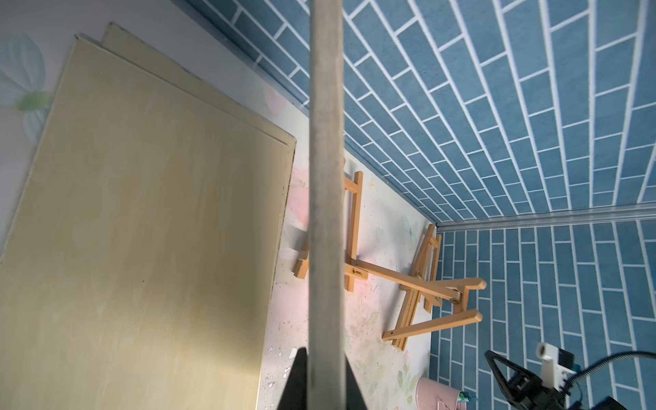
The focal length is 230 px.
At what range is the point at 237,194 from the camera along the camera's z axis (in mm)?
383

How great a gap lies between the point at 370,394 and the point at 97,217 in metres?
0.660

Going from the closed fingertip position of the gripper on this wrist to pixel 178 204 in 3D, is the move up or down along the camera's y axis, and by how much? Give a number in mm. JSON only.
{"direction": "up", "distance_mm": 71}

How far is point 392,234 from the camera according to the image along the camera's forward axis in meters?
0.729

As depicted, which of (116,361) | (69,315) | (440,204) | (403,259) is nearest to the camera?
(69,315)

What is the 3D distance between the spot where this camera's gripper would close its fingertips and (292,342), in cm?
39.3

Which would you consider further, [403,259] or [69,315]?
[403,259]

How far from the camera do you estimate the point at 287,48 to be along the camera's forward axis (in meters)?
0.417

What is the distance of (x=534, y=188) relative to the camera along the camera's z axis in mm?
629

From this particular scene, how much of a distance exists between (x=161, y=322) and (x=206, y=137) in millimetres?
255

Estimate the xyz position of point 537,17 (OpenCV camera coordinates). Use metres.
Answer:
(0.281, -0.245, 0.298)

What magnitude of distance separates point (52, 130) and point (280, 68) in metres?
0.352

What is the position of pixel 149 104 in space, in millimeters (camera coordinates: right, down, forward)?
(-236, -148, 316)

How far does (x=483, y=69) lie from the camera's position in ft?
1.219

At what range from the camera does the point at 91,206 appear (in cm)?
27.0

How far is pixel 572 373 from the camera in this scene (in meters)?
0.443

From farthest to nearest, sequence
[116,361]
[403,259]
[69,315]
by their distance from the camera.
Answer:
[403,259] → [116,361] → [69,315]

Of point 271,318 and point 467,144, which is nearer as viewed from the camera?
point 271,318

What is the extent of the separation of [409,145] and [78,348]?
2.186 ft

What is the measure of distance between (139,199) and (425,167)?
64.7 centimetres

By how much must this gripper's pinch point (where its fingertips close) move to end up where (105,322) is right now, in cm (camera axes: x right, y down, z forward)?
(-25.1, 6.2, 17.2)

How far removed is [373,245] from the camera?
0.657m

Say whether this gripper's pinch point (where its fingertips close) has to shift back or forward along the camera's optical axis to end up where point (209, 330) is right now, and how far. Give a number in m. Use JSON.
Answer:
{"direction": "forward", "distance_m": 0.240}

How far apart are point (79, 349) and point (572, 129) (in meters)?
0.816

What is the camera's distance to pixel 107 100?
294 millimetres

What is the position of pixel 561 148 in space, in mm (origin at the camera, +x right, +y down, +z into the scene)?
(503, -139, 479)

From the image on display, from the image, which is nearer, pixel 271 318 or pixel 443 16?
pixel 443 16
